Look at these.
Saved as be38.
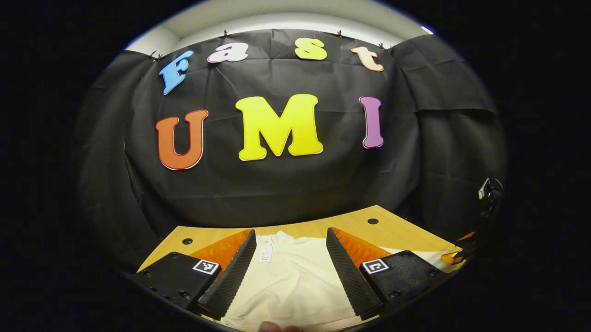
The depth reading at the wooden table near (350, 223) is 54.5 centimetres.
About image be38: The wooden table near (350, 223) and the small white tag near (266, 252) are 36.1 centimetres apart.
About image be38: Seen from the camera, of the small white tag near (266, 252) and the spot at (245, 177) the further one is the spot at (245, 177).
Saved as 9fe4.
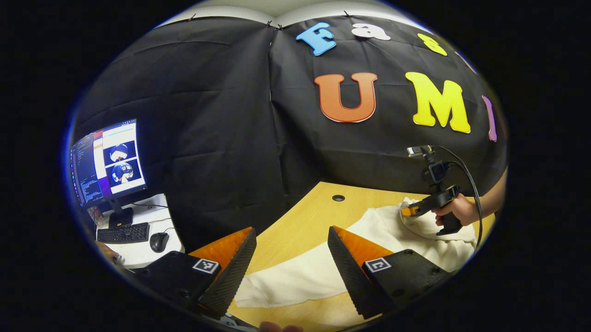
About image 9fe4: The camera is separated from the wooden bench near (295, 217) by 44.0 centimetres.
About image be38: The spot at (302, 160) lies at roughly 58.7 centimetres from the camera.
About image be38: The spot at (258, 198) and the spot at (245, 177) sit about 11.1 centimetres from each other.
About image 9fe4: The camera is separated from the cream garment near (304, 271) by 22.9 centimetres.
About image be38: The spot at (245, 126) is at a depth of 52.9 centimetres.
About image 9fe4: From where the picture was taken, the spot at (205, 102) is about 55.3 centimetres away.
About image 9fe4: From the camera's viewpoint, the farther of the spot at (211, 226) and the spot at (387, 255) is the spot at (211, 226).
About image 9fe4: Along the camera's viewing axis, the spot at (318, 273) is 22.3 centimetres out.
